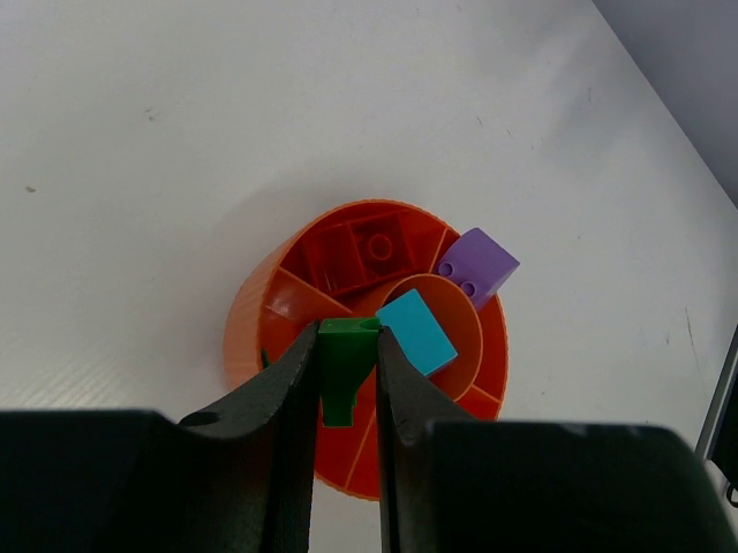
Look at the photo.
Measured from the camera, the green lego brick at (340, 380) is one hundred forty-two millimetres away.
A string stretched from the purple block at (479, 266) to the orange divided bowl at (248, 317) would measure one hundred twenty millimetres.
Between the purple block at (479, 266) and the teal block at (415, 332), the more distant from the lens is the purple block.
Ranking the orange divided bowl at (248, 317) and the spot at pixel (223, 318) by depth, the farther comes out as the spot at pixel (223, 318).
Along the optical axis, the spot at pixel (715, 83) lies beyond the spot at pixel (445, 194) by one hundred seventy-eight millimetres.
